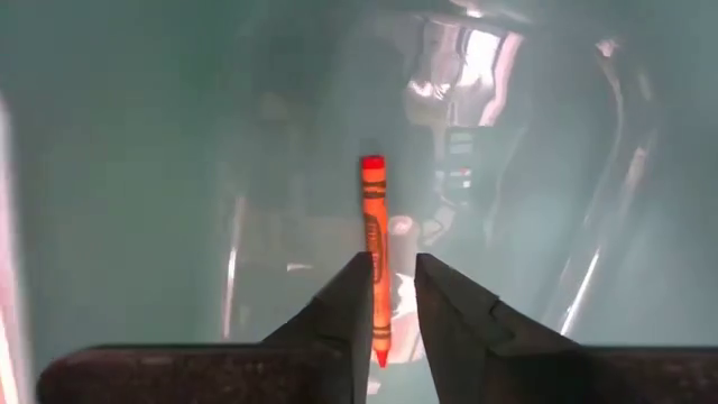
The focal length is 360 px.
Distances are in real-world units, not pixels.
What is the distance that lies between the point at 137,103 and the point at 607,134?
0.569 feet

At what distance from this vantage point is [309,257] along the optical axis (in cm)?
15.1

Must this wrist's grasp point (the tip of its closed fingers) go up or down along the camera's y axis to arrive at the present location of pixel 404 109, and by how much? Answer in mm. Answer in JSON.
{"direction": "up", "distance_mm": 54}

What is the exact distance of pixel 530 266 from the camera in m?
0.15

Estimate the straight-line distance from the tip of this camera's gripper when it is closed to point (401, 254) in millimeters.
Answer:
42

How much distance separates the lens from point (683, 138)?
0.454 ft

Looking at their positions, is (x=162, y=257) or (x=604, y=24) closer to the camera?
(x=604, y=24)

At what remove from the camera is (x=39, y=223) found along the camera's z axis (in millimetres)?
143

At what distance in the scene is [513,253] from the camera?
152mm

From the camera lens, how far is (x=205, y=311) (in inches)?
6.14

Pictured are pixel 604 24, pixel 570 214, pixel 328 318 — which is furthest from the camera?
pixel 570 214

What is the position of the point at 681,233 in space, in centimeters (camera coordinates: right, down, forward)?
(13.5, 1.2, 15.2)

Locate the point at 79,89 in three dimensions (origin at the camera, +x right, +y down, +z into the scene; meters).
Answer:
(-0.101, -0.042, 0.129)

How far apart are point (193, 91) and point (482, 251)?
5.00 inches

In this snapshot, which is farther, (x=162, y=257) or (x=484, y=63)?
(x=162, y=257)

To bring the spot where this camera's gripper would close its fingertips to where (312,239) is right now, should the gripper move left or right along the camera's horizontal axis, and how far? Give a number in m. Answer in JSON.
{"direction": "left", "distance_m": 0.030}

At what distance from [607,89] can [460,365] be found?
118 mm

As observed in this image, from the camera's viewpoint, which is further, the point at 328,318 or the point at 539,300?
the point at 539,300

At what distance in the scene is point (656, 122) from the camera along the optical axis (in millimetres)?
136

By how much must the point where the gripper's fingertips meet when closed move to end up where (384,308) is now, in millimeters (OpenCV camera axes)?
(-1, 23, 39)

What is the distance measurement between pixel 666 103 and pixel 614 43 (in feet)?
0.11

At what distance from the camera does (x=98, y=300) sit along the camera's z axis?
0.506 feet

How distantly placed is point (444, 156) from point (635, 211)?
0.275 feet

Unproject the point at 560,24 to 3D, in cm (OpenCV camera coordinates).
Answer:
(6.8, -6.2, 12.3)

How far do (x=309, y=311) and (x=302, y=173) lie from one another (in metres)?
0.08

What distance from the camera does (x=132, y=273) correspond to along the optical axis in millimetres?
151

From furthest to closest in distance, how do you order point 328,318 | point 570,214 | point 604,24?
point 570,214 > point 604,24 > point 328,318
